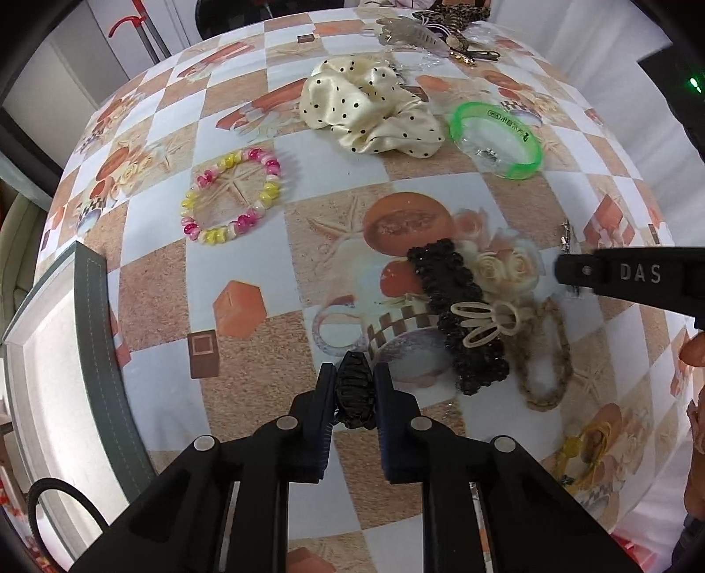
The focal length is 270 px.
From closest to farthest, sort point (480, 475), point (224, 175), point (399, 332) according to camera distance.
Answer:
1. point (480, 475)
2. point (399, 332)
3. point (224, 175)

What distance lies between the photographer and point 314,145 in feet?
0.53

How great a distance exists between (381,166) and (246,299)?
11.4cm

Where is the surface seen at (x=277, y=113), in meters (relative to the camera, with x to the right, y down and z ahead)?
(-0.062, -0.148, 0.170)

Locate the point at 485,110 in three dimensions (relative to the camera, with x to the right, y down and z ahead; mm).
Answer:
(108, -159, 165)

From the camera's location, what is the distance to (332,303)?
13.7cm

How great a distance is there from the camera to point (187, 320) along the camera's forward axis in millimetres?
134

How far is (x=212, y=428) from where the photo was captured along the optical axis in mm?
121

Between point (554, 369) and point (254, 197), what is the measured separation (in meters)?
0.21

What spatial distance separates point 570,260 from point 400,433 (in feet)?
0.46

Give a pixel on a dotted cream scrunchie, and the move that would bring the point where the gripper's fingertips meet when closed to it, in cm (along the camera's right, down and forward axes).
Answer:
(370, 110), offset (0.8, -13.7, -1.1)

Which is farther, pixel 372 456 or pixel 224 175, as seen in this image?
pixel 224 175

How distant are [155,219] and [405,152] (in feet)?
0.59

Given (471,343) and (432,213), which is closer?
(471,343)

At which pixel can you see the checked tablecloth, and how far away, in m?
[247,396], 0.126 m

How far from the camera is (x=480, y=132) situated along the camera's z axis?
168 mm

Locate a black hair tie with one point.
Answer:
(355,391)

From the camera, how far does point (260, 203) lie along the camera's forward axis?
0.14 metres

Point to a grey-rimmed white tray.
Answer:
(92,331)

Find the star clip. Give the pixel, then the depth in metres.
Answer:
(565,235), 0.149 metres

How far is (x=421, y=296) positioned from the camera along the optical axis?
13.8cm

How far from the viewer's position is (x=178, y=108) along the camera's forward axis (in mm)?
179

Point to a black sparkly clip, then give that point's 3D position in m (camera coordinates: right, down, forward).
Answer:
[455, 320], at (0.045, 0.009, 0.117)
